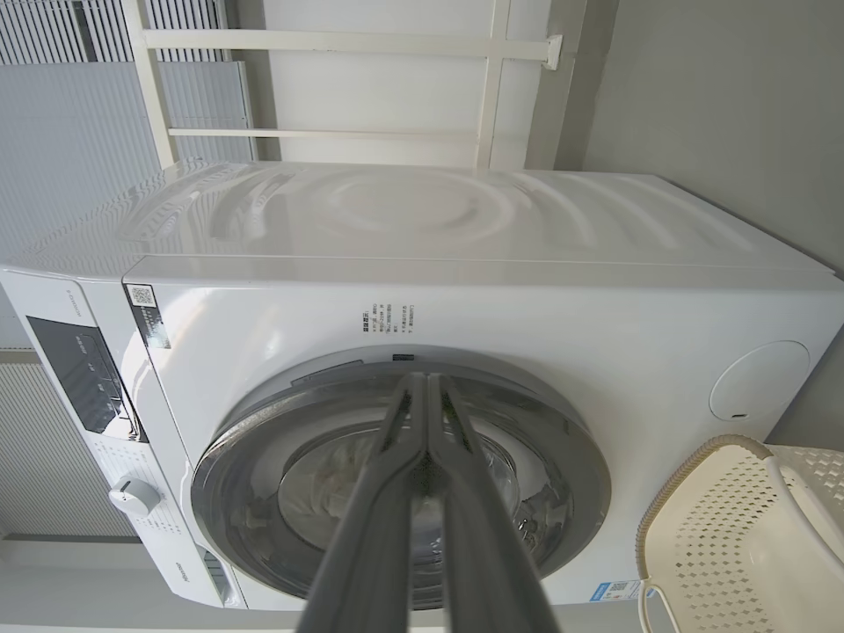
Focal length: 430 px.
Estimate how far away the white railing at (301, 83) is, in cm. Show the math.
Physical size ≈ 75.8 cm
Opposite edges: (140, 83), (499, 83)
Apparent size = 499 − 140 = 359 px
Distance from the camera = focal length × physical size ÷ apparent size = 430 × 75.8 ÷ 359 = 90.8 cm
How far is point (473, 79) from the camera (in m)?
1.008
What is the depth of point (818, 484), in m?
0.310
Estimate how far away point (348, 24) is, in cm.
91.3
